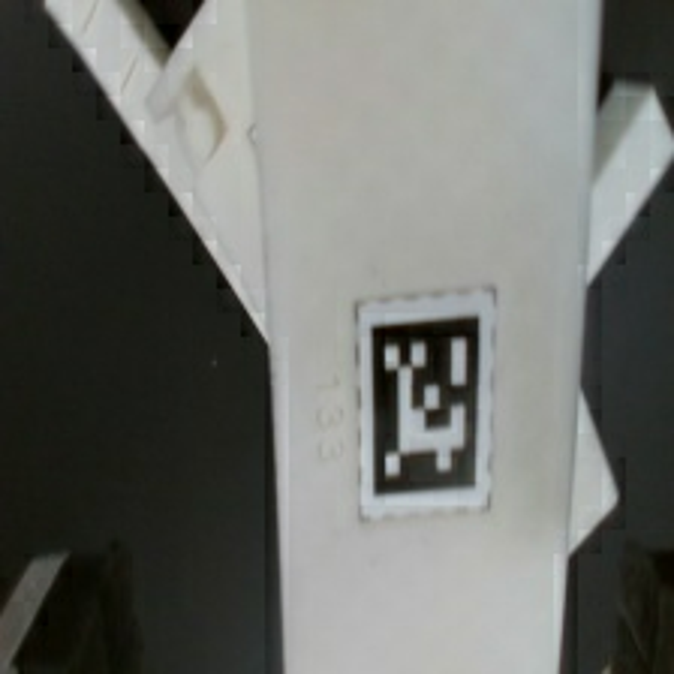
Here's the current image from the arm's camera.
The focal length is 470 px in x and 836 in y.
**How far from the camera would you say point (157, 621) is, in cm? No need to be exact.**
29 cm.

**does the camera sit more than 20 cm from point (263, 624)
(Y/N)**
Y.

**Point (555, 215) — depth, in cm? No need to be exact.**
8 cm.

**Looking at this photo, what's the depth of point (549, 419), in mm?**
90 mm.

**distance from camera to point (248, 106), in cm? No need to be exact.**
11 cm.

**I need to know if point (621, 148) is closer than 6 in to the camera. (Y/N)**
N.

